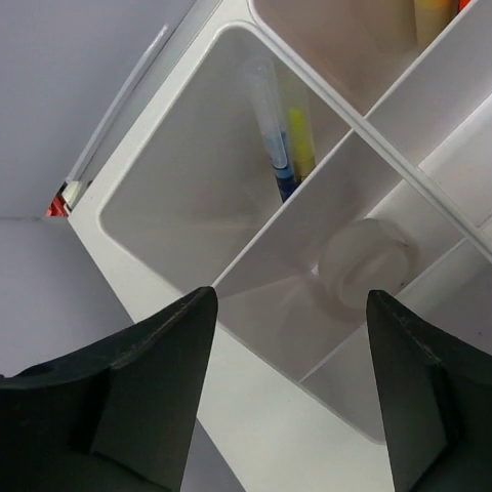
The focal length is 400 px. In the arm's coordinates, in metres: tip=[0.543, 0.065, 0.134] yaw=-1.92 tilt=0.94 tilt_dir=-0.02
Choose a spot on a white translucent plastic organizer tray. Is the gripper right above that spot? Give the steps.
White translucent plastic organizer tray: pixel (489, 146)
Going straight down, the gripper lands at: (366, 279)
Offset right in the picture ≈ 0.068 m
Offset up in the picture ≈ 0.075 m
Picture right, in the arm's axes = (cos(yaw), sin(yaw)) = (cos(-1.92), sin(-1.92)) = (-0.342, -0.940)
Picture up, in the arm's axes = (-sin(yaw), cos(yaw)) = (0.940, -0.342)
Move = offset right × picture right + offset up × picture up = 0.068 × (-0.342, -0.940) + 0.075 × (0.940, -0.342) = (0.047, -0.090) m
New position = tip + move = (0.543, 0.065) + (0.047, -0.090) = (0.590, -0.025) m
Length of the move = √(0.047² + (-0.090)²) = 0.102 m
Lined up (within 0.02 m)? 0.102 ≥ 0.02, so no
